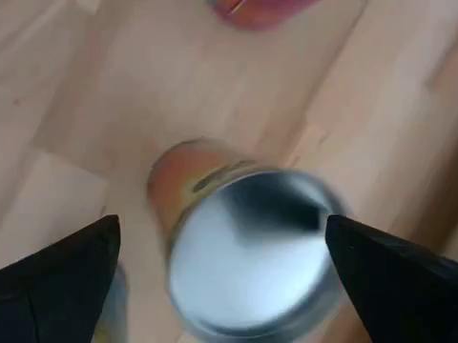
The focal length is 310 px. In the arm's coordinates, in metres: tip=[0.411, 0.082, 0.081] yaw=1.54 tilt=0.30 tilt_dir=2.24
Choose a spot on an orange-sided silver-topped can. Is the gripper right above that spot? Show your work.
Orange-sided silver-topped can: at (242, 210)
Going straight down, the gripper lands at: (228, 226)
Gap right in the picture ~ 0.004 m
Gap up in the picture ~ 0.006 m
Picture right, in the arm's axes = (cos(yaw), sin(yaw)) = (cos(1.54), sin(1.54)) = (0.031, 1.000)
Picture up, in the arm's axes = (-sin(yaw), cos(yaw)) = (-1.000, 0.031)
Move = gap right * picture right + gap up * picture up = 0.004 * (0.031, 1.000) + 0.006 * (-1.000, 0.031) = (-0.006, 0.004) m
New position = tip + move = (0.411, 0.082) + (-0.006, 0.004) = (0.405, 0.086) m
Length of the move = sqrt((-0.006)**2 + 0.004**2) = 0.007 m
Lined up (within 0.02 m)? 0.007 < 0.02, so yes
